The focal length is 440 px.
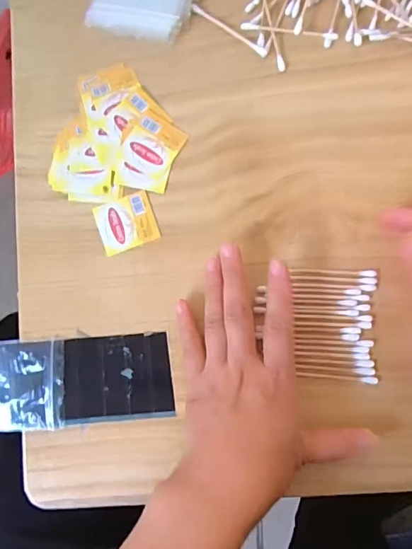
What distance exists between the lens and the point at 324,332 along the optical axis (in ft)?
0.995

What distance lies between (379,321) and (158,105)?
0.229 m

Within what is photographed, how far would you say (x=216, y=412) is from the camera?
265 millimetres

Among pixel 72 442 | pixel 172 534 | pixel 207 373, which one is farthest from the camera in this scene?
pixel 72 442

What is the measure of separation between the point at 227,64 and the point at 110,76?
0.302 ft

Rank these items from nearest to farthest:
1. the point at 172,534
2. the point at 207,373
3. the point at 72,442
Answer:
the point at 172,534 → the point at 207,373 → the point at 72,442

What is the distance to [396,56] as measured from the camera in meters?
0.325

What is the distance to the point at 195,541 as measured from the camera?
22.1 centimetres

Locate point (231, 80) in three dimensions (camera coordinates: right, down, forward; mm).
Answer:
(19, -148, 334)

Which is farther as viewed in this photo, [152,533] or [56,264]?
[56,264]

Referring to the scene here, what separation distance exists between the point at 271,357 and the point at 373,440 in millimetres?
86

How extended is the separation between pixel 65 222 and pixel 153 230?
69 mm

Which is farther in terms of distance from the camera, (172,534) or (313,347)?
(313,347)

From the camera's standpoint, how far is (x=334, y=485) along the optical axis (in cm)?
27.7

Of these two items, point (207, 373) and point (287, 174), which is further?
point (287, 174)

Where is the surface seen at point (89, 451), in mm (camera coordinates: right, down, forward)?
(-82, 125, 311)

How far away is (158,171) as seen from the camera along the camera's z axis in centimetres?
33.1

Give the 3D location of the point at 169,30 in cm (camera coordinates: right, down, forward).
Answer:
(-2.8, -18.6, 33.6)

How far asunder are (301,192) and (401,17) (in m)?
0.148

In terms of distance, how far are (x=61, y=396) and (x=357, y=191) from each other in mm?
259

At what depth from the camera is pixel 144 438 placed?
0.309 metres

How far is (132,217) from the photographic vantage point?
0.331 metres

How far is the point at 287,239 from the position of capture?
0.317m
